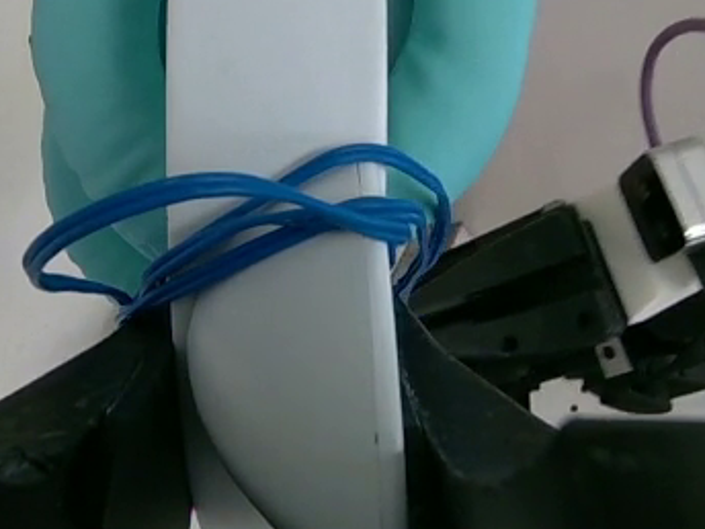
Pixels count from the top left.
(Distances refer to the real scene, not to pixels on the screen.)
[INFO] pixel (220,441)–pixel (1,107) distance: 0.490m
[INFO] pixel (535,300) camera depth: 0.357m
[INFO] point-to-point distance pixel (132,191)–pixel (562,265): 0.273m
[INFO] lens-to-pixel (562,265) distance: 0.350m
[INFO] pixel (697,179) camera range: 0.315m
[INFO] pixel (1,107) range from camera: 0.524m
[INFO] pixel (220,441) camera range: 0.105m
